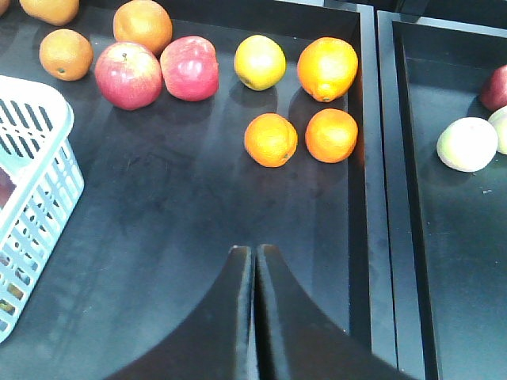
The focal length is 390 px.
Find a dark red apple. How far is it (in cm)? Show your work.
Location: (188, 63)
Endpoints: (184, 37), (196, 100)
Apparent span = √((196 - 184)² + (100 - 37)²) = 64 px
Physical span ≈ 9.1 cm
Distance from the camera = focal length × physical span / apparent span = 390 × 9.1 / 64 = 55.5 cm
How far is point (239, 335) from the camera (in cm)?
7.2
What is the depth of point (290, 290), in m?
0.089
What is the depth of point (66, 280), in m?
0.465
